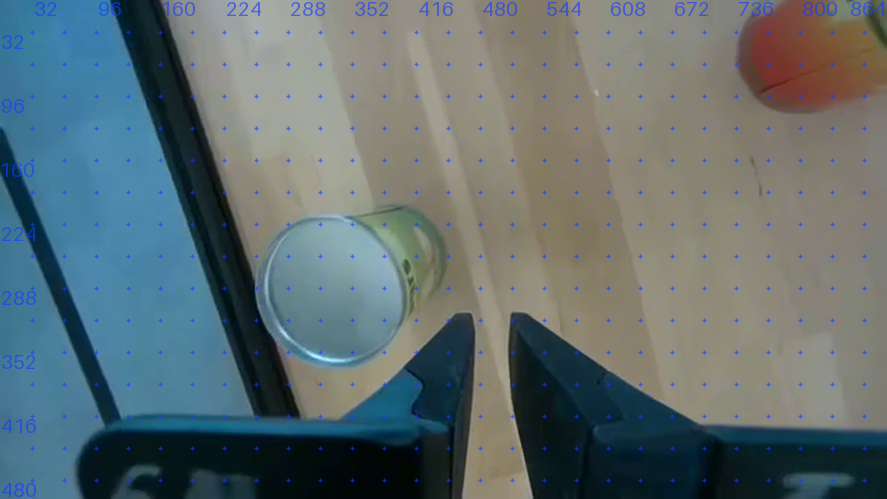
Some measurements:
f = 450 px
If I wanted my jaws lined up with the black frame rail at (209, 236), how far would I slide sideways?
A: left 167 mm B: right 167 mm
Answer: A
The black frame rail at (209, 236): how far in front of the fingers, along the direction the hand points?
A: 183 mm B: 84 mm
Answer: A
